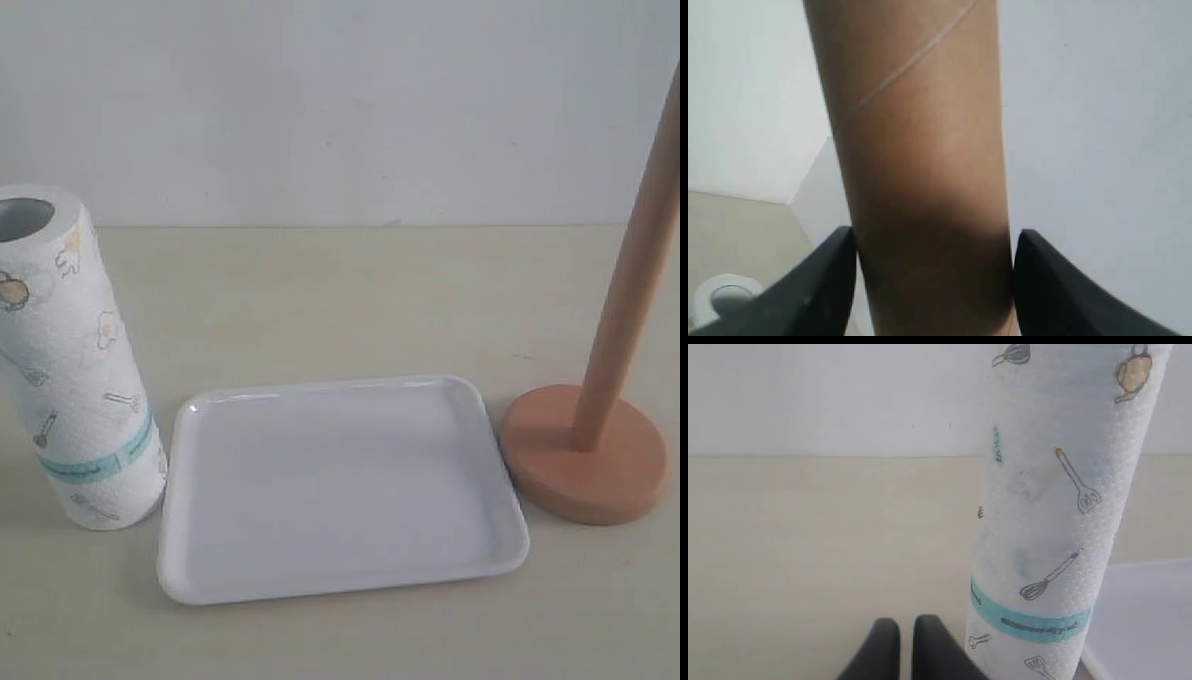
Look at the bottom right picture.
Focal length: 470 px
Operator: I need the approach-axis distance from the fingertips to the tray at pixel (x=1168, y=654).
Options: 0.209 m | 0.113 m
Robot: 0.209 m
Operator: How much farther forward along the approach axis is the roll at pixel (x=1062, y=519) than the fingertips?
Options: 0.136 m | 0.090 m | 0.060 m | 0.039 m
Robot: 0.136 m
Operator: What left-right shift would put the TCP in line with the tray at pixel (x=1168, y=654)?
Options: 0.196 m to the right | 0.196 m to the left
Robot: 0.196 m to the right
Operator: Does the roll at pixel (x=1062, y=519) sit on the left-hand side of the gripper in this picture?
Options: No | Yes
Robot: No
